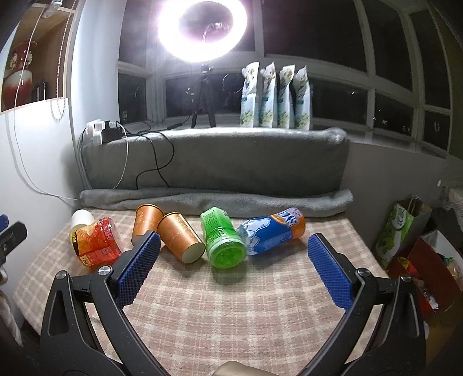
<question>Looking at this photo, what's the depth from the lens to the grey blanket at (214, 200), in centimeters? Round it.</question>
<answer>42 cm</answer>
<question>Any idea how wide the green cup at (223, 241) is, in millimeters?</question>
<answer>57 mm</answer>
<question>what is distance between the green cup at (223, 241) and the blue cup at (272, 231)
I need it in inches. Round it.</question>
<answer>4 in</answer>
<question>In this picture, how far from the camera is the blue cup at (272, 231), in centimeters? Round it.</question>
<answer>29 cm</answer>
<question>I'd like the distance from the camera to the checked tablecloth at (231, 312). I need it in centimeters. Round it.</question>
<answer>20 cm</answer>
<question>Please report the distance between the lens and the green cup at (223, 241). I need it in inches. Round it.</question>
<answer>10 in</answer>
